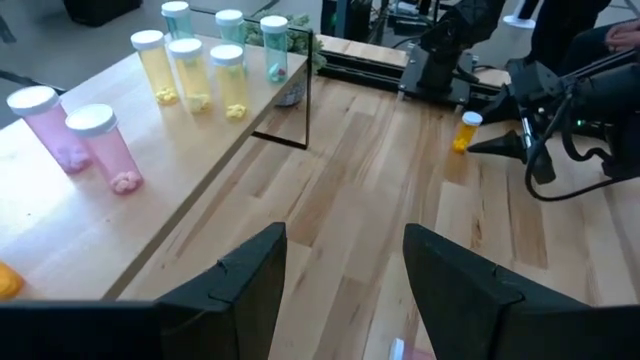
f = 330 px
- gripper line to the pink bottle at pixel (34, 104), vertical (wrist cam): Up by 3.2 cm.
- end effector to the pink bottle at pixel (34, 104) axial: 11.5 cm.
- left/right shift for the pink bottle at pixel (34, 104): Left by 19.7 cm.
